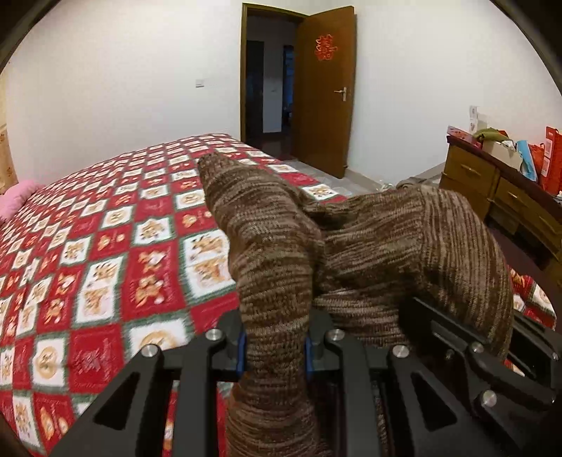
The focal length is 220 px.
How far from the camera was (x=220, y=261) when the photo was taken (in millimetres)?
296

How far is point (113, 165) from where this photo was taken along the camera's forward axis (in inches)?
29.84

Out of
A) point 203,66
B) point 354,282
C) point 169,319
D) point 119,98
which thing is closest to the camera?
point 354,282

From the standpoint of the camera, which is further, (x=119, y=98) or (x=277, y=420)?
(x=119, y=98)

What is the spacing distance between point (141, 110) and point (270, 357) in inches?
83.45

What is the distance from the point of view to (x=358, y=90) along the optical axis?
1.594 meters

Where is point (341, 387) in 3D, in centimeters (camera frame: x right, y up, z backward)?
(2.1, -4.5, -5.4)

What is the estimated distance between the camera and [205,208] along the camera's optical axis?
415 mm

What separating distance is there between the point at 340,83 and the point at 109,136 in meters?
2.198

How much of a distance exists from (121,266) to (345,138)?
2206mm

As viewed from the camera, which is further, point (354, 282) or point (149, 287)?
point (149, 287)

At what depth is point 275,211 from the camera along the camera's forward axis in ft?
0.322

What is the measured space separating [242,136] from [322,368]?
2.372 m

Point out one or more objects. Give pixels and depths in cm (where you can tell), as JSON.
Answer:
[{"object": "wooden dresser", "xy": [498, 190]}, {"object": "brown knitted garment", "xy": [351, 253], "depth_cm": 11.6}, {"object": "open wooden door", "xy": [323, 88], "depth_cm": 184.0}]

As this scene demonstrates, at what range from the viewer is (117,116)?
1.259 m

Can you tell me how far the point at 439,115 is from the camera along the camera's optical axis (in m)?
1.033

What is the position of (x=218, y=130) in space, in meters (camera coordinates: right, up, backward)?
(-0.563, 1.109, -1.921)

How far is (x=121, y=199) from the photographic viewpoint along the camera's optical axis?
0.452 m
